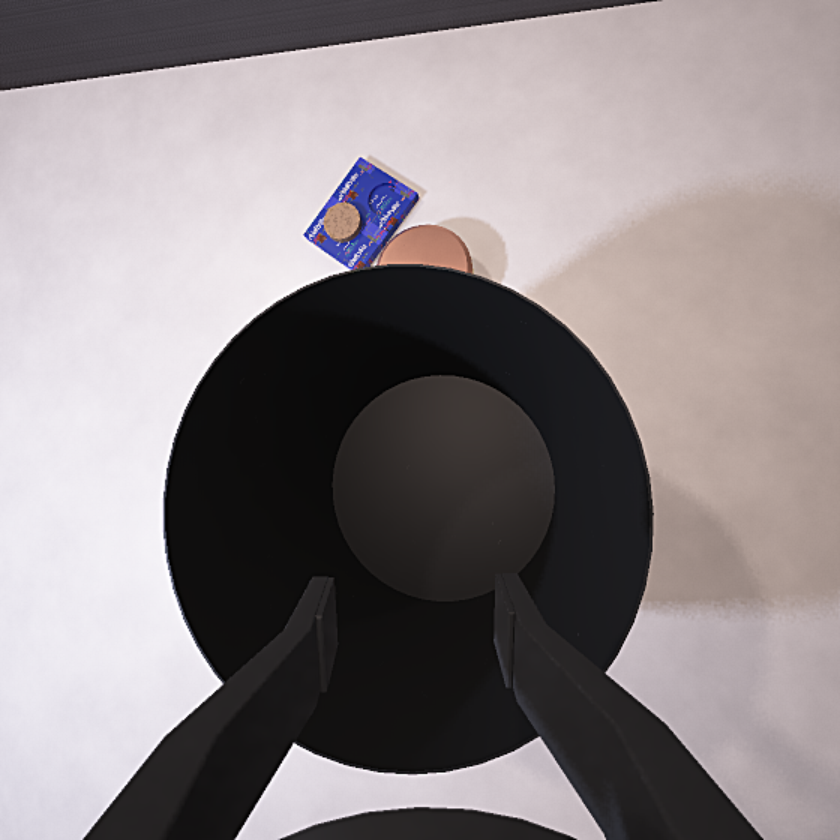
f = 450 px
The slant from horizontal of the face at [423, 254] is 0 degrees.
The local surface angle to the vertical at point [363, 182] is 90 degrees.
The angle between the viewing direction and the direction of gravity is 11 degrees.
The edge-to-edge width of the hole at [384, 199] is 0.032 m.
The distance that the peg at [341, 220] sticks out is 0.007 m.
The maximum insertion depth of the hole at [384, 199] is 0.003 m.
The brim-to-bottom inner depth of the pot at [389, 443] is 0.188 m.
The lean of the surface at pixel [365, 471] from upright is 90 degrees.
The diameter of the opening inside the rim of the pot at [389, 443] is 0.230 m.
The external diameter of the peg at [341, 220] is 0.036 m.
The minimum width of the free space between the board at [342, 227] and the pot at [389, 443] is 0.111 m.
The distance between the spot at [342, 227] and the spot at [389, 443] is 0.207 m.
